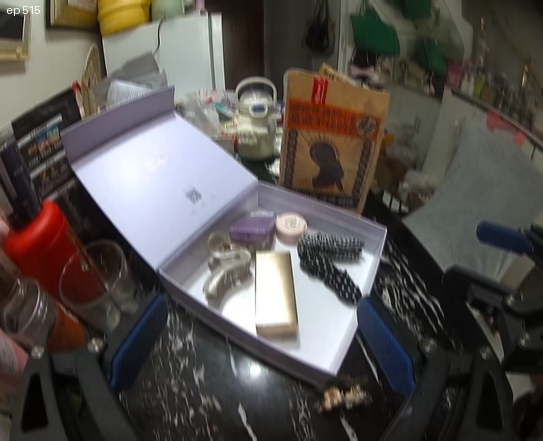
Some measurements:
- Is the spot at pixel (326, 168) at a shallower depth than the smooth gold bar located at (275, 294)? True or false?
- false
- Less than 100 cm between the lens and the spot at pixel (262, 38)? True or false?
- false
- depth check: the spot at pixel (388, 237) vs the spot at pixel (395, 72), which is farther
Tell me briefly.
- The spot at pixel (395, 72) lies farther out.
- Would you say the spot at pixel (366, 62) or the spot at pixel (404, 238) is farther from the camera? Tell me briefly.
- It's the spot at pixel (366, 62).
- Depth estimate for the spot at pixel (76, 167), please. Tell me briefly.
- 24.8 cm, roughly.
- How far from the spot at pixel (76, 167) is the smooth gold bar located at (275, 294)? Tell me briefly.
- About 32.9 cm, straight-line.
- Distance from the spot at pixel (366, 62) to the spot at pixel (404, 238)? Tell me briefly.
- Straight line: 181.1 cm.
